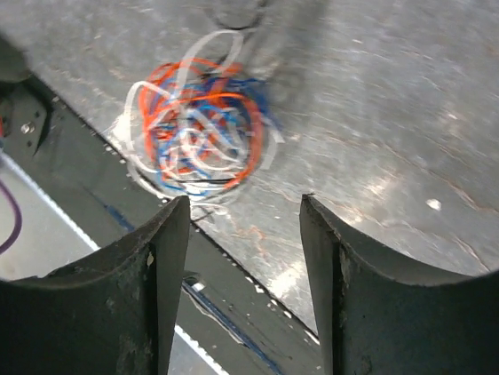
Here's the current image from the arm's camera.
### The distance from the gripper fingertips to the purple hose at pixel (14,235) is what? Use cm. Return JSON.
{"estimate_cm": 38.9}

